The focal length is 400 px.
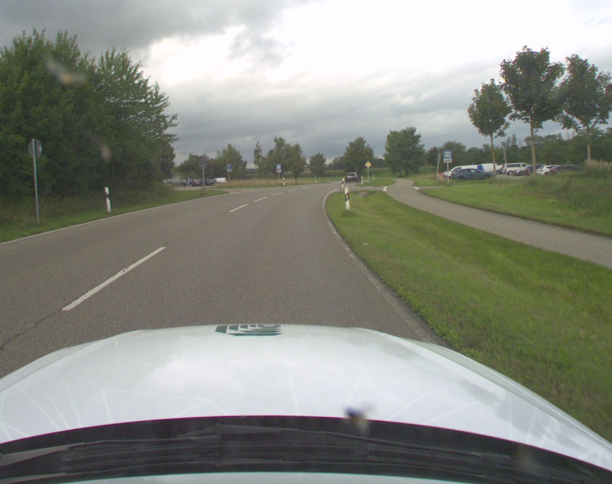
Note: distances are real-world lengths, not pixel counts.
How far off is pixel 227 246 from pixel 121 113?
17.2m

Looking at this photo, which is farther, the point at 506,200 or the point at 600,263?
the point at 506,200

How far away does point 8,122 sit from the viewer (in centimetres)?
1404

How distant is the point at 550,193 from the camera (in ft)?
65.7

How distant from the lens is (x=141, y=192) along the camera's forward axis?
80.5 ft

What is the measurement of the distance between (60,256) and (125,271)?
6.22 ft

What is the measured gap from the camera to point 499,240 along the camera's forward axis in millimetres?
9748

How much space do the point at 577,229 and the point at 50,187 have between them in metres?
18.8

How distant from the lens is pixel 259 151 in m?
56.5

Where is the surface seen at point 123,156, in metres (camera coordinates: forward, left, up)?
(21.71, 10.78, 4.84)

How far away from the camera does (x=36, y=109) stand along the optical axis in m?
14.7

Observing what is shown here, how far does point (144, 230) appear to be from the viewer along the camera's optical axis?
10.4 meters

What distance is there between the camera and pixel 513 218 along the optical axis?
1444cm

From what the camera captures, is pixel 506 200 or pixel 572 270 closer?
pixel 572 270

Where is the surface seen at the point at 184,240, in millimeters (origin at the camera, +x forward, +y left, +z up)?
(9074, 2879, 22)

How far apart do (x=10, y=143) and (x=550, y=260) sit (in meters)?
16.8

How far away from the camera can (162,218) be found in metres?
13.5

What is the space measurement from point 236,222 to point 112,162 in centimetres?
1086

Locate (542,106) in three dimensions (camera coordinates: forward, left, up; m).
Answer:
(20.84, -11.30, 6.66)

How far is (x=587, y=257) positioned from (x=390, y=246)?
337cm

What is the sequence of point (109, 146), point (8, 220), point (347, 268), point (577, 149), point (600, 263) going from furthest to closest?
point (577, 149)
point (109, 146)
point (8, 220)
point (600, 263)
point (347, 268)

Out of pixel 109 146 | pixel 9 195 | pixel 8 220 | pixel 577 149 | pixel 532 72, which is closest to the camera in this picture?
pixel 8 220
